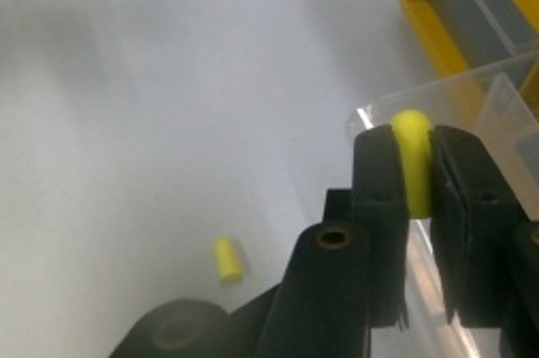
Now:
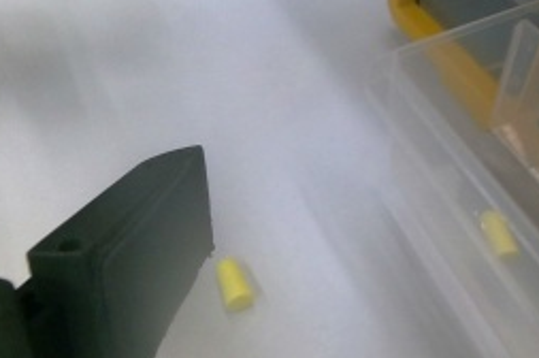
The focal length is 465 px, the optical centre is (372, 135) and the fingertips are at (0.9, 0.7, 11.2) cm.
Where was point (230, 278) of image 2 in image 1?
[224, 254]
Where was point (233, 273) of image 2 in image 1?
[227, 251]
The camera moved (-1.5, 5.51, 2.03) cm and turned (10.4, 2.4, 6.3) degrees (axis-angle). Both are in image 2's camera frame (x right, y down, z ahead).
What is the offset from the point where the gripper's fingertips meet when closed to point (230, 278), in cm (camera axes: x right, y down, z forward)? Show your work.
Same point in image 1: (224, 254)
Lens distortion: small
Without the rotation = (224, 254) rotated by (-10.4, -2.4, -6.3) degrees = (211, 370)
Disparity in y = 370 - 278 = 92 px
Pixels from centre = 370 - 135 = 235 px
Depth = (focal length × move down - pixels from centre × move ahead) / disparity = (465 × 5.51 - 235 × 2.03) / 92 = (2562.15 - 477.05) / 92 = 2085.1 / 92 = 22.7 cm
Right of the camera = (x - centre x) × depth / focal length = (230 - 372) × 22.7 / 465 = -6.9 cm
Down from the camera = (y - centre y) × depth / focal length = (278 - 135) × 22.7 / 465 = 7.0 cm
From the fingertips = (right, down, depth) - fingertips = (-6.9, 7.0, 22.7) - (0.9, 0.7, 11.2) = (-7.8, 6.3, 11.5) cm
Is that point where the fingertips would close? no
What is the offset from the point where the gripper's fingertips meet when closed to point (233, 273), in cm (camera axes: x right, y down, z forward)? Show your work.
Same point in image 1: (227, 251)
Lens distortion: small
Without the rotation = (227, 251) rotated by (-10.4, -2.4, -6.3) degrees = (214, 366)
Disparity in y = 366 - 273 = 93 px
Pixels from centre = 366 - 135 = 231 px
Depth = (focal length × move down - pixels from centre × move ahead) / disparity = (465 × 5.51 - 231 × 2.03) / 93 = (2562.15 - 468.93) / 93 = 2093.22 / 93 = 22.5 cm
Right of the camera = (x - centre x) × depth / focal length = (233 - 372) × 22.5 / 465 = -6.7 cm
Down from the camera = (y - centre y) × depth / focal length = (273 - 135) × 22.5 / 465 = 6.7 cm
From the fingertips = (right, down, depth) - fingertips = (-6.7, 6.7, 22.5) - (0.9, 0.7, 11.2) = (-7.6, 6.0, 11.3) cm
Is that point where the fingertips would close? no
